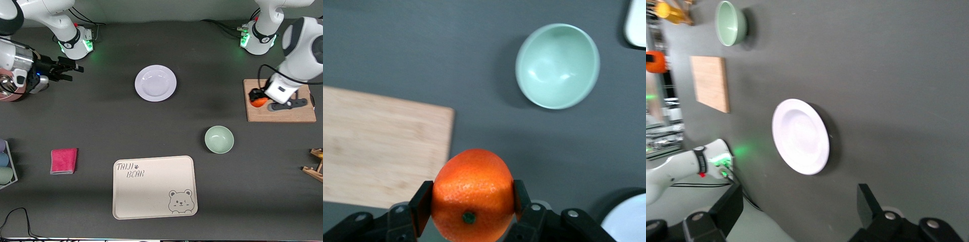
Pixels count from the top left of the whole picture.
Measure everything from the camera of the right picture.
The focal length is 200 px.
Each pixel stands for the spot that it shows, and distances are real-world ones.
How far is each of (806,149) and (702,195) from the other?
0.696m

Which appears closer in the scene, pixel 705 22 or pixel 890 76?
pixel 890 76

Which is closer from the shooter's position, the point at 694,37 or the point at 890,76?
the point at 890,76

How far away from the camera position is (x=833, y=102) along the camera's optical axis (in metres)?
0.481

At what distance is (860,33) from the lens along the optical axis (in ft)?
1.302

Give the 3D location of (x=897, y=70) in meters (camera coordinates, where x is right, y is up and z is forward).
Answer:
(0.167, 0.097, 0.365)

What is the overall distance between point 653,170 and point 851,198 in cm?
77.1

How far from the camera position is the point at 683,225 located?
0.100m

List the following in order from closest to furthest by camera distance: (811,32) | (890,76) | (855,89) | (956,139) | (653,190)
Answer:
(956,139), (890,76), (855,89), (811,32), (653,190)

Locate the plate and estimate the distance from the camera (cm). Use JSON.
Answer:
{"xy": [799, 137], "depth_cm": 57.3}

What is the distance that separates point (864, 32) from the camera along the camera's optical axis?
1.286 ft

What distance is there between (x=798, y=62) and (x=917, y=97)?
1.018ft

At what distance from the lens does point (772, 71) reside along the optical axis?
2.003ft

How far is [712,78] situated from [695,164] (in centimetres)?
39.1

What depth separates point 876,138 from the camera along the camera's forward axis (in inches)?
16.71

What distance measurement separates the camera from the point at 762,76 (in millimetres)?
650

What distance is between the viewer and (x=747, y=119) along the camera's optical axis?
2.552ft

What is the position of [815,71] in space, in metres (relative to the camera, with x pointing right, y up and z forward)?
(0.015, 0.130, 0.499)
